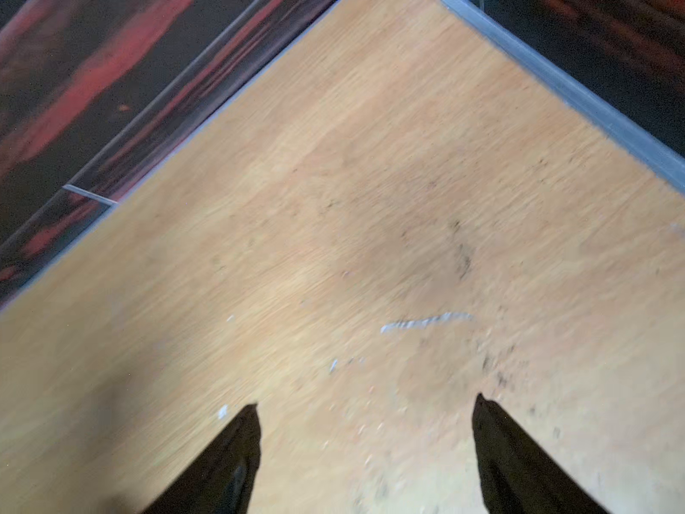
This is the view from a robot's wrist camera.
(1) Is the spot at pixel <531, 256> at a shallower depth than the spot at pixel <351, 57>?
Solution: Yes
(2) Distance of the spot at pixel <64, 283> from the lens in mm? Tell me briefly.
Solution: Depth: 423 millimetres.
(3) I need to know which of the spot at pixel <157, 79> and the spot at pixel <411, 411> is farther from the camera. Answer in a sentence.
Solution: I'd go with the spot at pixel <157, 79>.
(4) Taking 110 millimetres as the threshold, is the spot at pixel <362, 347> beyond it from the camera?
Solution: Yes
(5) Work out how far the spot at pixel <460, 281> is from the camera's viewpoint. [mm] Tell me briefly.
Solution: About 201 millimetres.
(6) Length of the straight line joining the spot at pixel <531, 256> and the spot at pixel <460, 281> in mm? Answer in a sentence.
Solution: It's about 49 millimetres.
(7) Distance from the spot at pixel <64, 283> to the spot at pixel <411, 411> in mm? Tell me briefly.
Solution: 489 millimetres or so.
